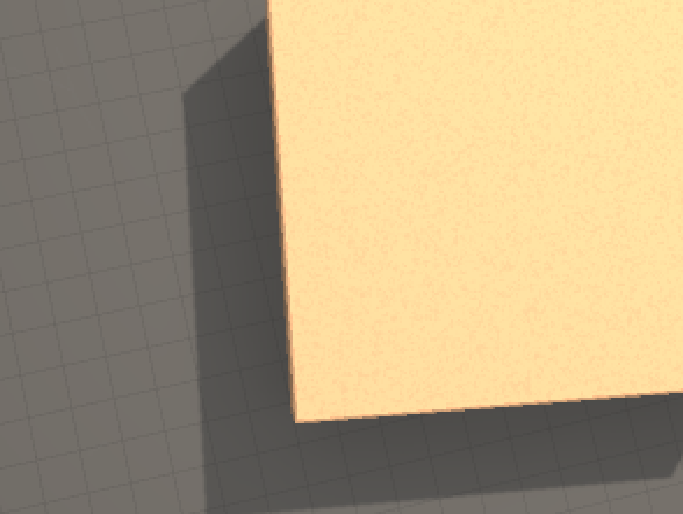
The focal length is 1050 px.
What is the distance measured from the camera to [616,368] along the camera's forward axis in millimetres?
304

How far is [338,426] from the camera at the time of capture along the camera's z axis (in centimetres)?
34.8

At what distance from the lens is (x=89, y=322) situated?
34.5 cm

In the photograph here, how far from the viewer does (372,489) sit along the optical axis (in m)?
0.348

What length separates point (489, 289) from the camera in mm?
303

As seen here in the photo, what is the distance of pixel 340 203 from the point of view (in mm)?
302

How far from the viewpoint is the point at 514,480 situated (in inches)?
13.82

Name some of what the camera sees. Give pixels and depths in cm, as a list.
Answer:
- box (523, 180): 30.6 cm
